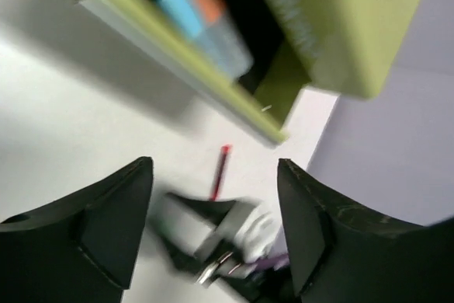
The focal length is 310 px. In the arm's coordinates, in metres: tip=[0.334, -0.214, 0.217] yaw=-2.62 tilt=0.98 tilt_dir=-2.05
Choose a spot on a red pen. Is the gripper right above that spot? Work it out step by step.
Red pen: at (224, 151)
Spot straight below the gripper: (42, 91)
Gap right in the picture ≈ 0.237 m
Gap up in the picture ≈ -0.154 m
Picture right, in the arm's axes = (cos(yaw), sin(yaw)) = (cos(-2.62), sin(-2.62)) = (-0.867, -0.498)
Picture up, in the arm's axes = (-sin(yaw), cos(yaw)) = (0.498, -0.867)
Move = gap right × picture right + gap up × picture up = 0.237 × (-0.867, -0.498) + (-0.154) × (0.498, -0.867) = (-0.282, 0.015) m
New position = tip + move = (0.334, -0.214) + (-0.282, 0.015) = (0.052, -0.199) m
Distance to move = √((-0.282)² + 0.015²) = 0.282 m
Lined up (within 0.02 m)? 0.282 ≥ 0.02, so no
